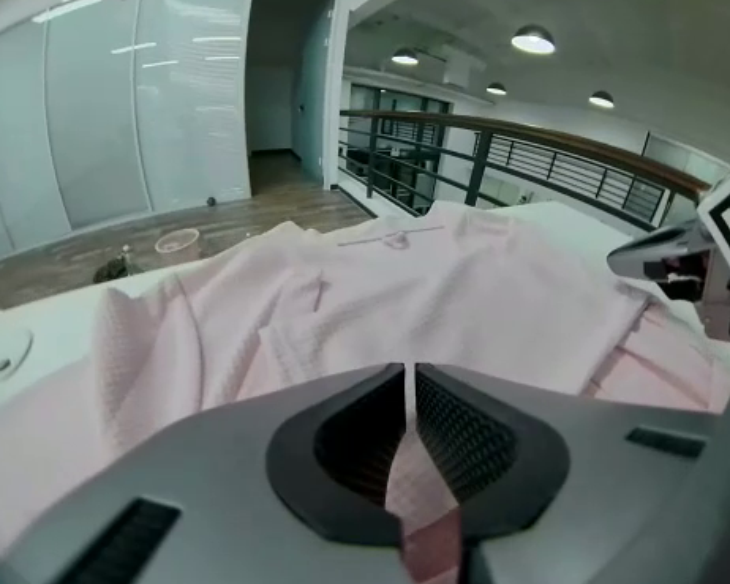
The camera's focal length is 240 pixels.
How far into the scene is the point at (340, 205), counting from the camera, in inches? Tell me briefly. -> The depth of the point at (340, 205) is 93.6in.
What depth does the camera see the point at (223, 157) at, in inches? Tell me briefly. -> The point at (223, 157) is at a depth of 82.4in.
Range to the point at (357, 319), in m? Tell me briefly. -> The point at (357, 319) sits 0.171m from the camera.
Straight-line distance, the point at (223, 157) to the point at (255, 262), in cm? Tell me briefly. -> The estimated distance from the point at (255, 262) to the point at (223, 157) is 270.1cm.
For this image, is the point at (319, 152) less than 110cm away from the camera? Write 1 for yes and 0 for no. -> 0
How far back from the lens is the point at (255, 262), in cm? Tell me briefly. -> Along the camera's viewing axis, the point at (255, 262) is 20.1cm out.
